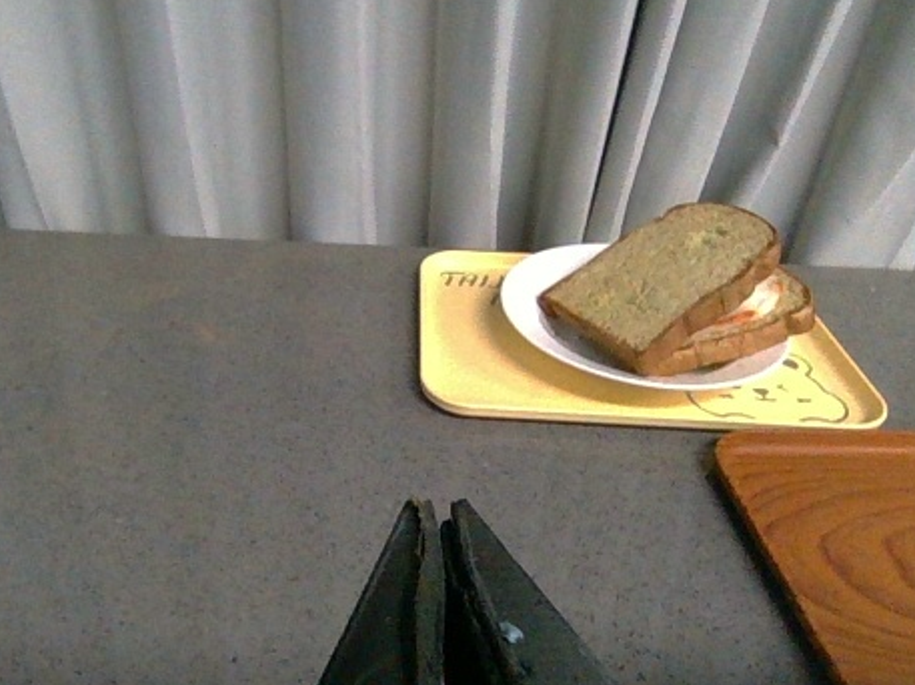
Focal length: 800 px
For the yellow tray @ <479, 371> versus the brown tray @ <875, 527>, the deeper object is the yellow tray.
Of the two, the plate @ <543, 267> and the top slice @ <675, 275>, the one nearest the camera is the top slice.
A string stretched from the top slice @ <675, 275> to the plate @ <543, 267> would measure 0.126m.
